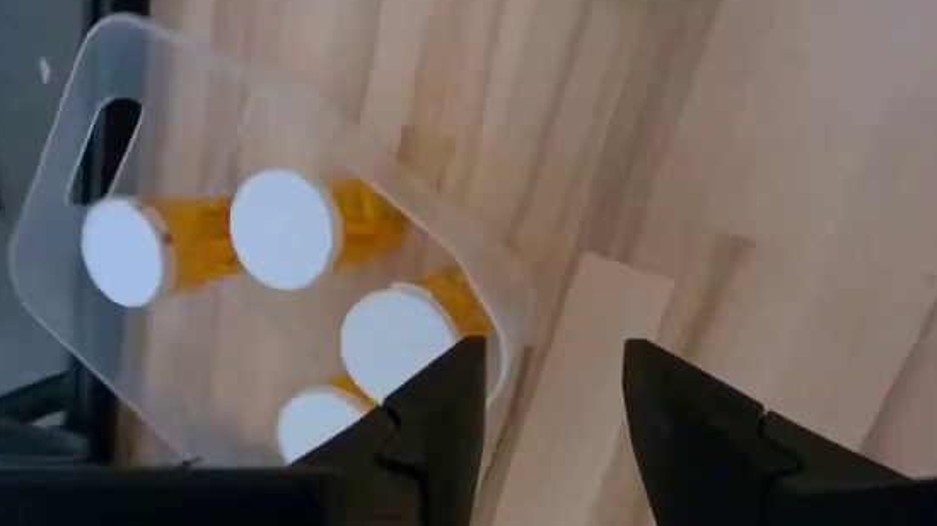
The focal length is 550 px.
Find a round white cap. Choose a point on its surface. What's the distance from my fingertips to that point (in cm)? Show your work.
Where the fingertips would meet: pixel (565, 370), depth ~ 11.0 cm
Round white cap: pixel (125, 258), depth ~ 22.3 cm
Forward = object depth - fingertip depth = 22.3 - 11.0 = 11.3 cm
Right of the fingertips ~ -16.8 cm
Down from the fingertips ~ -2.5 cm
Total distance = sqrt(forward**2 + right**2 + down**2) = sqrt(11.3**2 + (-16.8)**2 + (-2.5)**2) = 20.4 cm
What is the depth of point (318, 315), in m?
0.288
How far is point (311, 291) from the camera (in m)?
0.286
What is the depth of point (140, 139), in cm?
29.8
